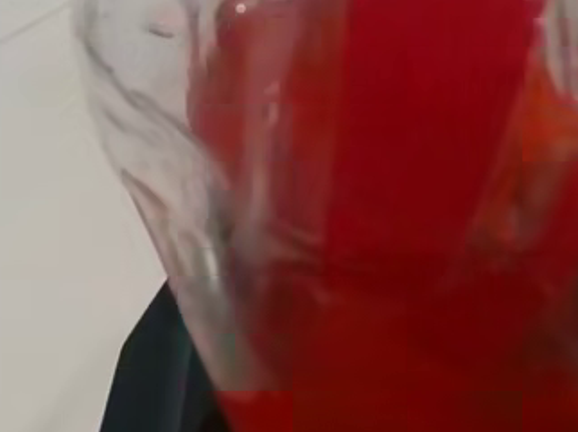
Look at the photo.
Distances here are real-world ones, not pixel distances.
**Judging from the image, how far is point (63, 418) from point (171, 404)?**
Estimated: 97 millimeters.

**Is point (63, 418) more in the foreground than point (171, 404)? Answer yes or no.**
no

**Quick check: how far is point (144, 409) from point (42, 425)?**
About 98 millimeters apart.

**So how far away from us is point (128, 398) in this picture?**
Roughly 66 millimeters.

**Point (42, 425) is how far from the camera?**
Approximately 151 millimeters.

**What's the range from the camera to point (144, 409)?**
Approximately 65 millimeters.

